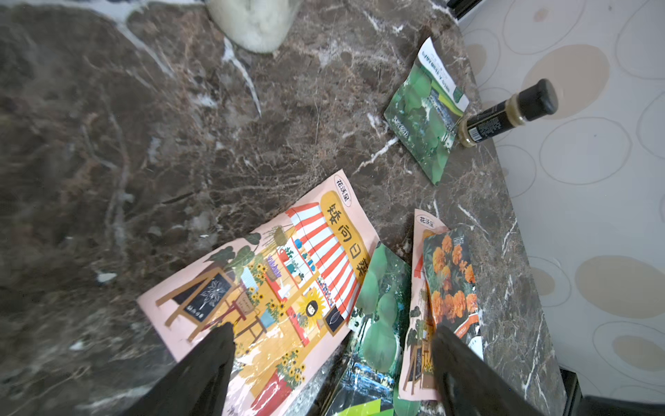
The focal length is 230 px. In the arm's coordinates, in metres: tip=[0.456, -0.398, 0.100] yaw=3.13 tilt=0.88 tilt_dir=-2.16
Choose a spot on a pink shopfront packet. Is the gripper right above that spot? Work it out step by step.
Pink shopfront packet: at (274, 288)
Where the gripper would land: (265, 310)
Error right in the picture ~ 0.006 m
Error up in the picture ~ 0.013 m
Picture right, in the arm's axes = (cos(yaw), sin(yaw)) = (cos(3.13), sin(3.13)) = (-1.000, 0.012)
Picture up, in the arm's axes = (-sin(yaw), cos(yaw)) = (-0.012, -1.000)
Move = error right * picture right + error up * picture up = 0.006 * (-1.000, 0.012) + 0.013 * (-0.012, -1.000) = (-0.006, -0.013) m
New position = tip + move = (0.456, -0.398) + (-0.006, -0.013) = (0.450, -0.411) m
Length of the move = sqrt((-0.006)**2 + (-0.013)**2) = 0.014 m
Lined up (within 0.02 m)? 0.014 < 0.02, so yes
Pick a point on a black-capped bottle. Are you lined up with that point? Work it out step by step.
Black-capped bottle: at (504, 115)
Where the gripper would land: (265, 310)
Error right in the picture ~ 0.280 m
Error up in the picture ~ 0.205 m
Picture right, in the arm's axes = (cos(yaw), sin(yaw)) = (cos(3.13), sin(3.13)) = (-1.000, 0.012)
Picture up, in the arm's axes = (-sin(yaw), cos(yaw)) = (-0.012, -1.000)
Move = error right * picture right + error up * picture up = 0.280 * (-1.000, 0.012) + 0.205 * (-0.012, -1.000) = (-0.282, -0.202) m
New position = tip + move = (0.456, -0.398) + (-0.282, -0.202) = (0.174, -0.600) m
Length of the move = sqrt((-0.282)**2 + (-0.202)**2) = 0.347 m
Lined up (within 0.02 m)? 0.347 >= 0.02, so no
